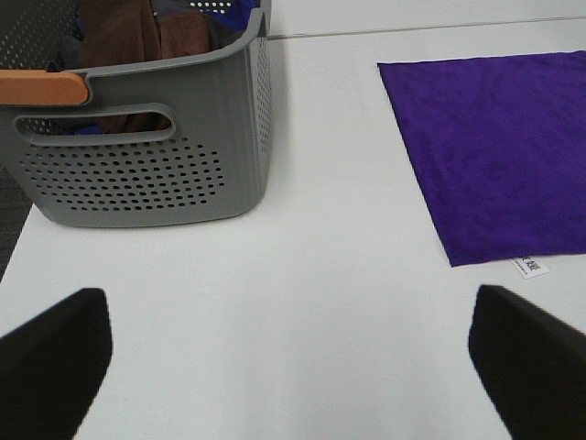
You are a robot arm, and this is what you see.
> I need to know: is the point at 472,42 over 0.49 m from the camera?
yes
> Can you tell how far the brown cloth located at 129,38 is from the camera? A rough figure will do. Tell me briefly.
Close to 0.50 m.
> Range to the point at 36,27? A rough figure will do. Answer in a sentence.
I'd estimate 0.50 m.
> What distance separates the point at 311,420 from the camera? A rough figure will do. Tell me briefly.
0.34 m from the camera.
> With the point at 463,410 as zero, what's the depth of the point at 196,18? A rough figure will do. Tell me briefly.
Around 0.17 m deeper.
